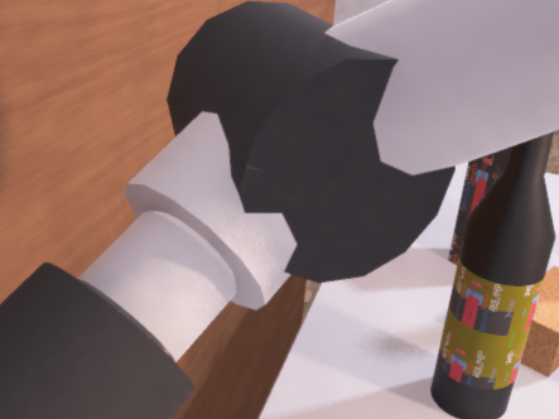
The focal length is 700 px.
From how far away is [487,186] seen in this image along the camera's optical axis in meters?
0.836

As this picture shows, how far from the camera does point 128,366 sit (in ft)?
0.749

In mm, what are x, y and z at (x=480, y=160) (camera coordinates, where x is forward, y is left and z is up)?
(838, -243, 59)

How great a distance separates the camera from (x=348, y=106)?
249 millimetres

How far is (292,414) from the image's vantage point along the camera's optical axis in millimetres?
631

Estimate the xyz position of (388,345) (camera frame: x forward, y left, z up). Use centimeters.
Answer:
(73.4, -11.5, -14.4)

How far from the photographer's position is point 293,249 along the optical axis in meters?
0.266

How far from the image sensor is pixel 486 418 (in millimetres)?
630

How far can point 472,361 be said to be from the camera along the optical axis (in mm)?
607

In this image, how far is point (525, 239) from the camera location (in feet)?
1.810

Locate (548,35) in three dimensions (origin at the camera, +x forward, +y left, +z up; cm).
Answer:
(22.7, -8.9, 5.7)

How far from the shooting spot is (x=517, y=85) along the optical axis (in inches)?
9.30
